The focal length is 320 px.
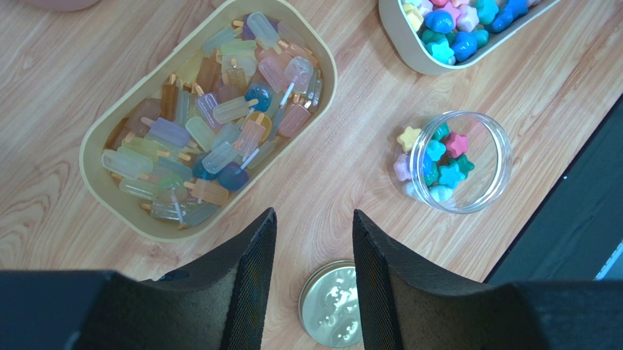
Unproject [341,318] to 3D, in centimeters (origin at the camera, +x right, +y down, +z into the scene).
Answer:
(2.5, 13.3, 29.8)

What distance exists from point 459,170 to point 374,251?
8.91 inches

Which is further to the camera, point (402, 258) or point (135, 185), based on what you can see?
point (135, 185)

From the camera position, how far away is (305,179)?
28.5 cm

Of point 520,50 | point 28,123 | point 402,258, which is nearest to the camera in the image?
point 402,258

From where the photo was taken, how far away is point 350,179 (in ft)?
0.96

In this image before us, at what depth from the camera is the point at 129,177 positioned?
9.29 inches

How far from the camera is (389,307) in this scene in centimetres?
7.1

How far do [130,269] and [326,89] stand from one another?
0.22 meters

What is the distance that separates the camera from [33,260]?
245 millimetres

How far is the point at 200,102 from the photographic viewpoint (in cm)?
23.9

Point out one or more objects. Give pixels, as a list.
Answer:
- small clear round jar (504, 157)

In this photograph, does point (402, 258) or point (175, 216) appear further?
point (175, 216)

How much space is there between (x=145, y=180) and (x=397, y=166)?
0.21m

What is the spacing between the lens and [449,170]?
0.29m

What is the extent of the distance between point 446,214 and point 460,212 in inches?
1.36

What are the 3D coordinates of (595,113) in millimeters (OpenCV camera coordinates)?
(310, -72, 346)

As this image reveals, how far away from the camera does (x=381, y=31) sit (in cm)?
28.3
